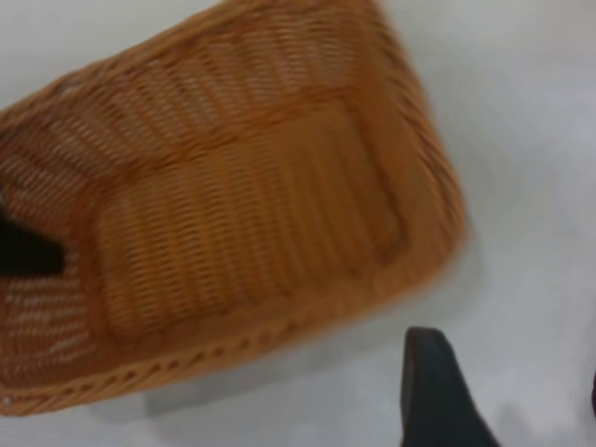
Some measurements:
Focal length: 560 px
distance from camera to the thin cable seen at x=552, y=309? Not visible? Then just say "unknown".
unknown
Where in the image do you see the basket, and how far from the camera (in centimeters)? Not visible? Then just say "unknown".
x=252, y=214, 37.2 cm
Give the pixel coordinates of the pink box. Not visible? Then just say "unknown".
unknown
